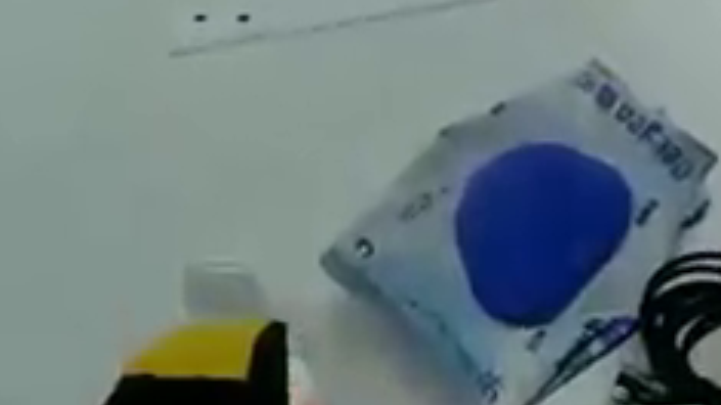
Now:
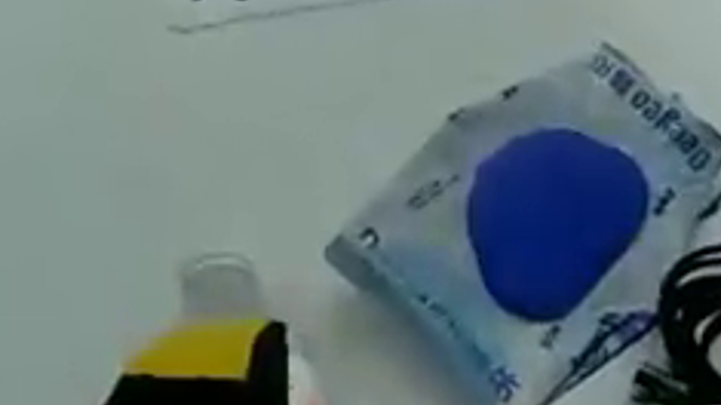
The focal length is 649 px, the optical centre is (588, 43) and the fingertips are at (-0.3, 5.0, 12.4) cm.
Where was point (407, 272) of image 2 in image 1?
[399, 280]
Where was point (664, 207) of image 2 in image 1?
[647, 216]
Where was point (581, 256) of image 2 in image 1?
[566, 264]
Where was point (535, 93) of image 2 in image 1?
[523, 109]
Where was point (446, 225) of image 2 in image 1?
[436, 235]
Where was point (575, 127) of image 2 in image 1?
[561, 141]
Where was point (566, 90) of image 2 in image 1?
[553, 106]
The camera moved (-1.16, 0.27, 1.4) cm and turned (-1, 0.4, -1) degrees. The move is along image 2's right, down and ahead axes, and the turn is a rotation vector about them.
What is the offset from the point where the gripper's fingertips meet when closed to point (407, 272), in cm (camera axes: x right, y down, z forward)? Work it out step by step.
In image 1: (399, 280)
Lens distortion: too large to triangulate
Depth by eye ~ 24.0 cm
Right of the camera ~ -7.2 cm
Down from the camera ~ 9.1 cm
From the fingertips = (right, down, depth) - fingertips = (-7.2, 9.1, 24.0) - (-0.3, 5.0, 12.4) = (-6.9, 4.1, 11.6) cm
If I closed now, would that point be between the fingertips? no
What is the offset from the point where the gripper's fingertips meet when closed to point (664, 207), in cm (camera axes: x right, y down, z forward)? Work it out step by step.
In image 1: (647, 216)
Lens distortion: small
Corrected for the turn = (647, 216) rotated by (1, -0.4, 1) degrees = (639, 205)
Shift in x = 639 - 664 = -25 px
Pixels from centre = 639 - 588 = 51 px
Depth = (focal length * move right - pixels from centre * move ahead) / shift = (649 * (-1.16) - 51 * 1.4) / (-25) = (-752.84 - 71.4) / (-25) = -824.24 / (-25) = 33.0 cm
Right of the camera ~ 4.0 cm
Down from the camera ~ 8.5 cm
From the fingertips = (right, down, depth) - fingertips = (4.0, 8.5, 33.0) - (-0.3, 5.0, 12.4) = (4.3, 3.5, 20.6) cm
If I closed now, would that point be between the fingertips? no
